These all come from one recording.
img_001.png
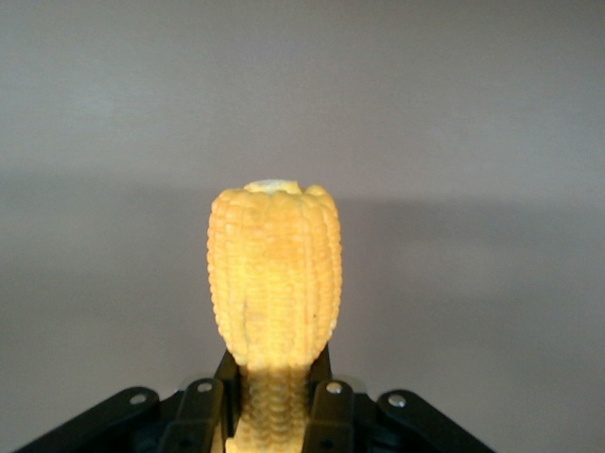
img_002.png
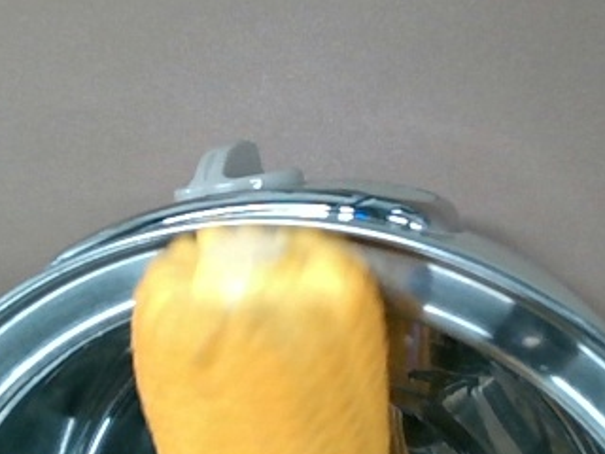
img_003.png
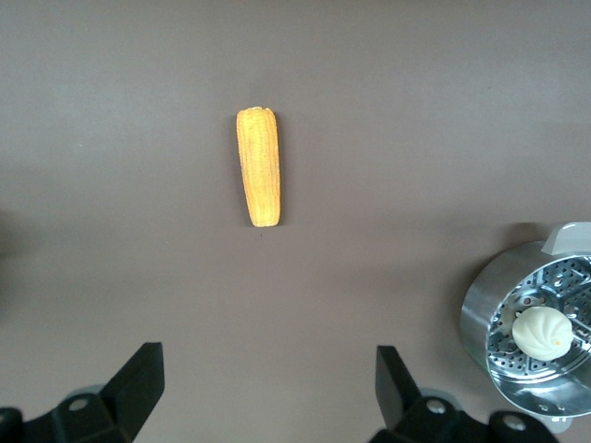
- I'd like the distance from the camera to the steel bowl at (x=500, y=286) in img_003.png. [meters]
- approximately 0.481 meters
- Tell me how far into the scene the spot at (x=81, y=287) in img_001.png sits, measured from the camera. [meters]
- approximately 0.286 meters
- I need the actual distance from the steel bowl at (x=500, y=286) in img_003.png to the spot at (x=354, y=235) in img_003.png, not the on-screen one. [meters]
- approximately 0.205 meters
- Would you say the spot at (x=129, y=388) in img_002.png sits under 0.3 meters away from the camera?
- yes
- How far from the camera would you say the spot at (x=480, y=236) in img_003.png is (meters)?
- approximately 0.527 meters
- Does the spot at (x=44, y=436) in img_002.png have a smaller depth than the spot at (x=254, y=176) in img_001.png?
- yes
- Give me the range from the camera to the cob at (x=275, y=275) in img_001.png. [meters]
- approximately 0.123 meters
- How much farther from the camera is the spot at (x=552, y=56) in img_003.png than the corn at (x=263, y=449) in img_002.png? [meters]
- 0.332 meters
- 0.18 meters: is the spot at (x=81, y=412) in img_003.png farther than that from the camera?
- no
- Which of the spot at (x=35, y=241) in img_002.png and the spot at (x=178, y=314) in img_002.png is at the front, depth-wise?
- the spot at (x=178, y=314) in img_002.png
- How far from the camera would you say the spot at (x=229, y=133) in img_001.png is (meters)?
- approximately 0.260 meters
